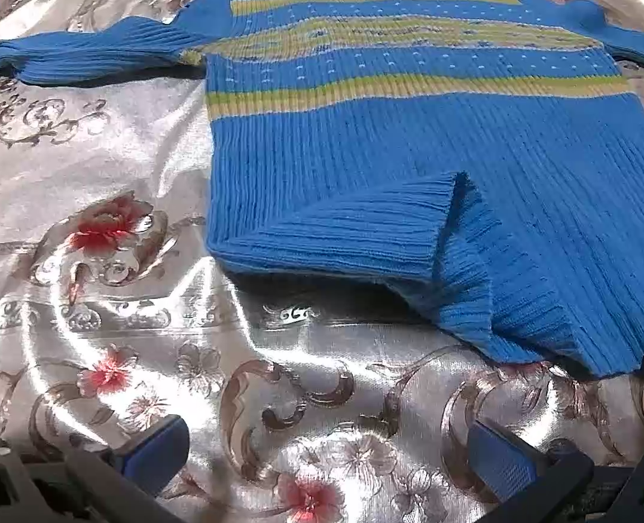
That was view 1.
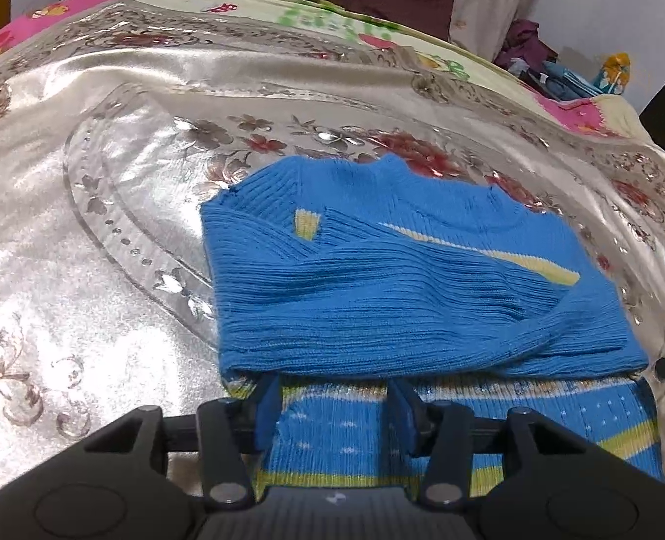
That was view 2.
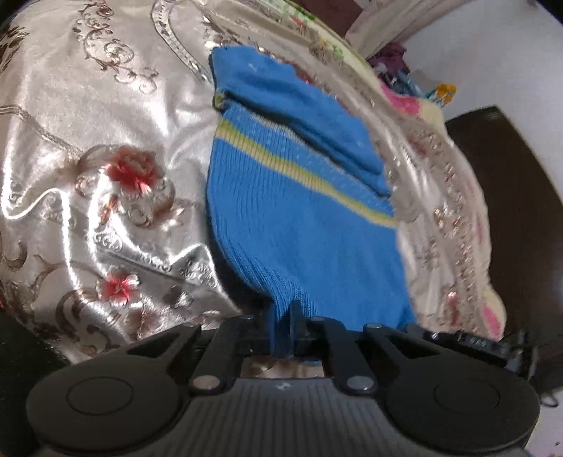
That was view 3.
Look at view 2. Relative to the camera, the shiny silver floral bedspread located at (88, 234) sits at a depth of 0.177 m.
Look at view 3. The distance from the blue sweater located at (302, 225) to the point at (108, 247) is 0.184 m.
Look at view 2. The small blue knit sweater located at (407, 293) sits 0.192 m from the camera.
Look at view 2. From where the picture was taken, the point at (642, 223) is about 0.473 m away.
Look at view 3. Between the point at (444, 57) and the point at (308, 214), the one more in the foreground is the point at (308, 214).
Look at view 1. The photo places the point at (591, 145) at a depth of 0.244 m.
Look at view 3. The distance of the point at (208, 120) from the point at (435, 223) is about 0.689 m.
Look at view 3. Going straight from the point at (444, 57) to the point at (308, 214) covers 2.371 m.
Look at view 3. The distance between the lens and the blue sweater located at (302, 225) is 0.267 m.
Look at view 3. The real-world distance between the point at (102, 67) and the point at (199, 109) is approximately 0.118 m.
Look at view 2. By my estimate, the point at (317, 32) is 0.629 m from the camera.
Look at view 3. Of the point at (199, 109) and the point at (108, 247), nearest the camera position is the point at (108, 247).
